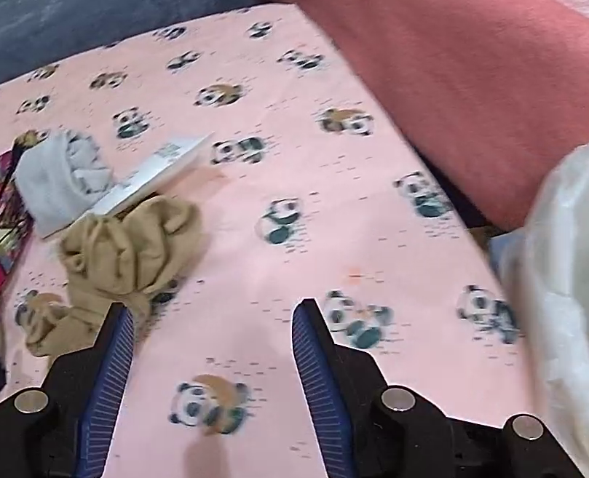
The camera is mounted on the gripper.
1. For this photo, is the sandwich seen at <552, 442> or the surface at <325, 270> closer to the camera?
Can't see any sandwich.
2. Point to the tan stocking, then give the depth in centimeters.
<121, 260>, 19.8 cm
